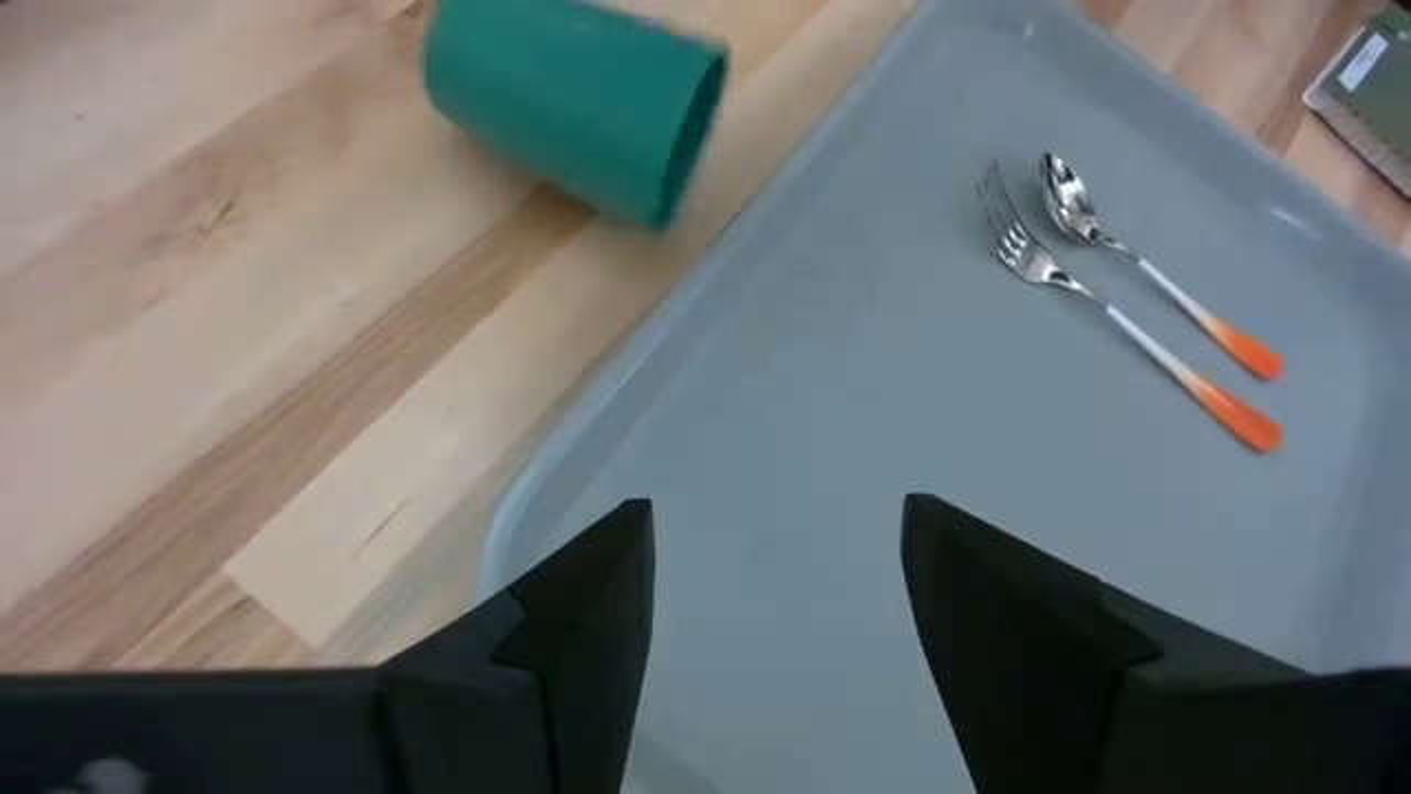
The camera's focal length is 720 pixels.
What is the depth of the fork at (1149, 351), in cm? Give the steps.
True span ≈ 19.3 cm
Edge pixels: (977, 192), (1253, 448)
Span in pixels = √((1253 - 977)² + (448 - 192)²) = 376 px
Depth = focal length × true span / span in pixels = 720 × 19.3 / 376 = 37.0 cm
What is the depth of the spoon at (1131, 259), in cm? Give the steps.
True span ≈ 16.0 cm
Edge pixels: (1041, 177), (1263, 378)
Span in pixels = √((1263 - 1041)² + (378 - 177)²) = 299 px
Depth = focal length × true span / span in pixels = 720 × 16.0 / 299 = 38.5 cm
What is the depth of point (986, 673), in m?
0.08
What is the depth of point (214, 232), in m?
0.28
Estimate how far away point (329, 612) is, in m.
0.25
